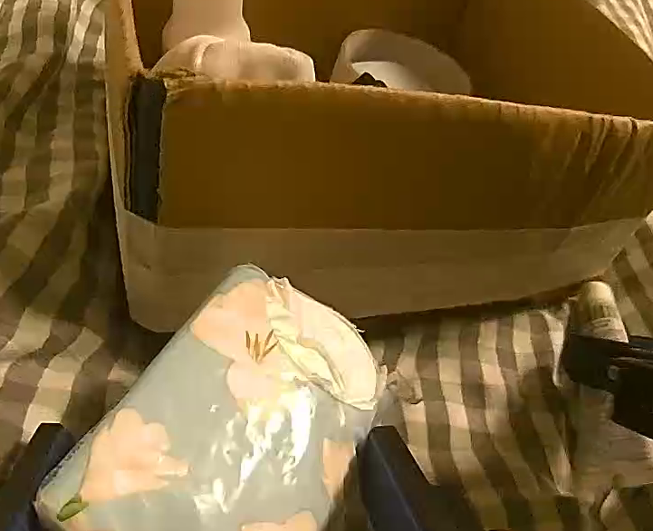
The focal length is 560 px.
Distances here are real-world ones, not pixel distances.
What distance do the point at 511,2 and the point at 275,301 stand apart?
10.25 inches

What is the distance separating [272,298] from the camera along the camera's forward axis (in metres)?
0.12

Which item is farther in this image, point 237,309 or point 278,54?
point 278,54

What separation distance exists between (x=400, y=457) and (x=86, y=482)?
6.0 centimetres

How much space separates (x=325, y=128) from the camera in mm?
122

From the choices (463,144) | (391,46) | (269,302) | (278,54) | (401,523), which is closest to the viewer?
(401,523)

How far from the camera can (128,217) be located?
0.13 m

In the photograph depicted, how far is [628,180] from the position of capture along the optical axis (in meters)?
0.18

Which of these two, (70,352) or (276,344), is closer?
(276,344)

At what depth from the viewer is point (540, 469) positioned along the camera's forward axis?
184 millimetres

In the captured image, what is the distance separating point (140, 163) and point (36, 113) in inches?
5.10

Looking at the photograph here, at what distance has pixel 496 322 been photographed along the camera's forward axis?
23.1 cm

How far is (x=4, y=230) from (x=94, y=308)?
3.8 cm

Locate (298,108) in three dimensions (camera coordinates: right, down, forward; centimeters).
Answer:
(-0.5, -3.3, 11.5)

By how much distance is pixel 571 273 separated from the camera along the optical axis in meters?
0.23

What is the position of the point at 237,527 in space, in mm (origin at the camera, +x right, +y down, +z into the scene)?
(-14, 45, 87)

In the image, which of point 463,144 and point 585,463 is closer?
point 463,144

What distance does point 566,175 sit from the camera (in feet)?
0.53

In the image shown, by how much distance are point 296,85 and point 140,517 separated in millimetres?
88

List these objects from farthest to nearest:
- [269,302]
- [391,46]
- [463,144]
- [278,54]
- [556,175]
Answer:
[391,46] → [278,54] → [556,175] → [463,144] → [269,302]

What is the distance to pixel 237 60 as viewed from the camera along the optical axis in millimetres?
183

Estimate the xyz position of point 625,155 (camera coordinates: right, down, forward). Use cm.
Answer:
(10.1, -3.7, 16.5)
